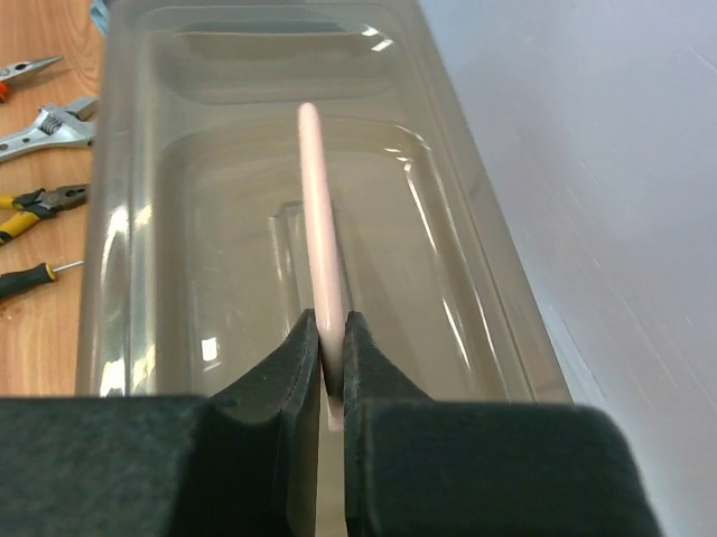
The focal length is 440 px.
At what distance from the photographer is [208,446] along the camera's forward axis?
0.037 meters

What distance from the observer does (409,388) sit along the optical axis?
8.3 cm

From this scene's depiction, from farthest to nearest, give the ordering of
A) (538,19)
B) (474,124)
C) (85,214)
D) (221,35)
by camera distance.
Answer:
(474,124)
(85,214)
(538,19)
(221,35)

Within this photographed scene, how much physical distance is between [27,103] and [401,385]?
55.4cm

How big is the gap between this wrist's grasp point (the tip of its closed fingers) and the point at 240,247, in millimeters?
64

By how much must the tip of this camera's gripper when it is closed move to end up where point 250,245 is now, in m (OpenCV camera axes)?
(-0.039, -0.028, 0.040)

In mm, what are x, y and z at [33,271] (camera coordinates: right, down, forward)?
(-275, 5, 368)

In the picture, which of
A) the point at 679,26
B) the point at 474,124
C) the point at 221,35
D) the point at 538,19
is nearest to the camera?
the point at 221,35

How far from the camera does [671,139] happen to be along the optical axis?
27.0 cm

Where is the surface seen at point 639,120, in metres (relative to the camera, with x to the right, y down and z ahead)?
(0.189, -0.097, 0.287)

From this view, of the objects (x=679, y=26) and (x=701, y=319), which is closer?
(x=679, y=26)

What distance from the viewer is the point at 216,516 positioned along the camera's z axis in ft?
0.131

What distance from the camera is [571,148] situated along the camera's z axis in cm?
34.6

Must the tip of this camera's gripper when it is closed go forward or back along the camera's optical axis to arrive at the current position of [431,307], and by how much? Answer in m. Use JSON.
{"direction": "forward", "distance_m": 0.059}

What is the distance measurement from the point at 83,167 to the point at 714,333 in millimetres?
548

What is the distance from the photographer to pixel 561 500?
30 mm

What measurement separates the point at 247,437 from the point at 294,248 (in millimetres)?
151

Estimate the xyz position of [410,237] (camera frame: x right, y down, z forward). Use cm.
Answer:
(2.7, -1.4, 21.7)

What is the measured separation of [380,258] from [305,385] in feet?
0.415

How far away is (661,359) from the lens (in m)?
0.320

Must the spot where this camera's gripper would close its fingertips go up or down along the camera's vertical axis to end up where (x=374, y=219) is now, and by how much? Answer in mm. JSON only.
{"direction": "up", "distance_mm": 42}

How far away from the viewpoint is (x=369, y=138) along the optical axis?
0.226m

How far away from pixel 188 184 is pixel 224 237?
0.096 feet

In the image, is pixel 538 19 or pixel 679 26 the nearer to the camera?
pixel 679 26

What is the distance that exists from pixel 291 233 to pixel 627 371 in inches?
12.34

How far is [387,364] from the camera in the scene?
9.6 centimetres

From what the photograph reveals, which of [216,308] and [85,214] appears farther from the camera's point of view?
[85,214]
